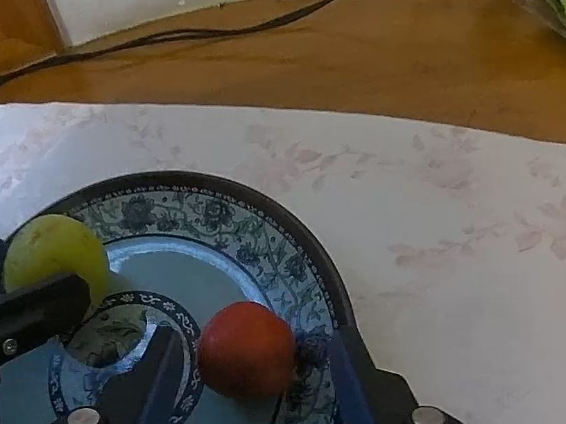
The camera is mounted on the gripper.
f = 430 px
Q: After turning the image 90 degrees counterclockwise, is the red fruit at pixel (x=248, y=350) below or above the yellow-green fruit at pixel (x=53, y=251)?
[a] above [b] below
A: [a]
Q: For someone standing behind the camera and facing the same way, is the red fruit at pixel (x=248, y=350) to their right or left of the yellow-green fruit at pixel (x=53, y=251)?
[a] right [b] left
A: [a]
